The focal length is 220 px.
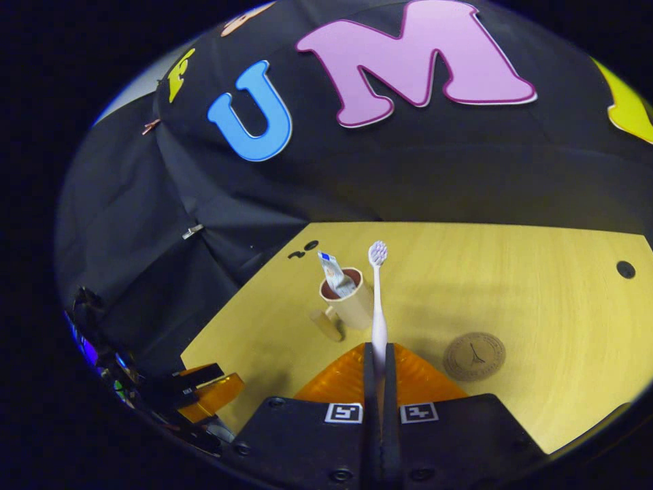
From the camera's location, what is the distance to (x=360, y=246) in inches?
21.47

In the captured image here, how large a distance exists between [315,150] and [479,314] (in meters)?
0.499

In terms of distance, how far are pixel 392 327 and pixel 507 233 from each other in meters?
0.333

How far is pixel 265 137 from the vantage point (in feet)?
1.625

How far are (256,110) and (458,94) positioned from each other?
45.5 centimetres

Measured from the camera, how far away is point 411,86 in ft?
0.814

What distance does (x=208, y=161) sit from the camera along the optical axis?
0.708 metres

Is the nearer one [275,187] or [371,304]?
[371,304]

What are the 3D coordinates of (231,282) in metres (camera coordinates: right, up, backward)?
(-0.529, -0.220, -1.110)

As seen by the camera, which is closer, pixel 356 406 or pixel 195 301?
pixel 356 406

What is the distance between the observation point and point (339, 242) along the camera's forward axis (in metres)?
0.605

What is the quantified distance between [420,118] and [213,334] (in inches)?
28.91

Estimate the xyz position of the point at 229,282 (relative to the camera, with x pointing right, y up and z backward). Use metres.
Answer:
(-0.544, -0.225, -1.112)

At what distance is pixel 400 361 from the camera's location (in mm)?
105

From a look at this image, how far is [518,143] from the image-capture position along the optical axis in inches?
8.64

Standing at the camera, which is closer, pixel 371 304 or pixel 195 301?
pixel 371 304

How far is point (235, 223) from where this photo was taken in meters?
0.898

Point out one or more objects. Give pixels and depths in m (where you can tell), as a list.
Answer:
- cup (349,299): 0.293 m
- toothbrush (378,306)
- round brown coaster (474,356): 0.206 m
- tube (333,274): 0.303 m
